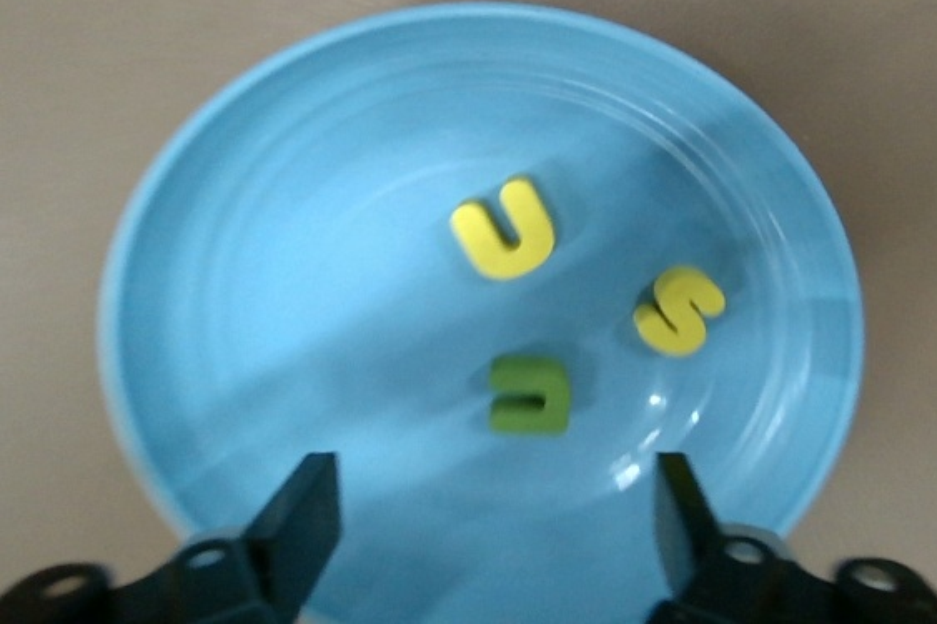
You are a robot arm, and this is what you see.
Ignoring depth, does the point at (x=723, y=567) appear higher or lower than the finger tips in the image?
lower

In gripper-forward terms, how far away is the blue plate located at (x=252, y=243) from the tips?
1.0 cm

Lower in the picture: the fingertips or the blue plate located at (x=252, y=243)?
the fingertips

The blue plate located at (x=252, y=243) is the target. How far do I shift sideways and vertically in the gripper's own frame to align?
left: 6.5 cm, up: 5.9 cm

